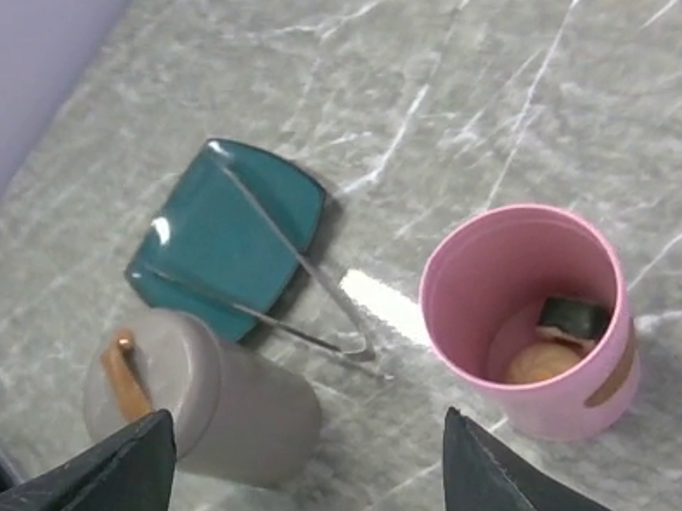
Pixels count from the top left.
* **the tan strap @ (130, 388) left-right relation to gripper:** Left.
* **the tan strap @ (130, 388) axial distance ahead of gripper:** 7 inches.
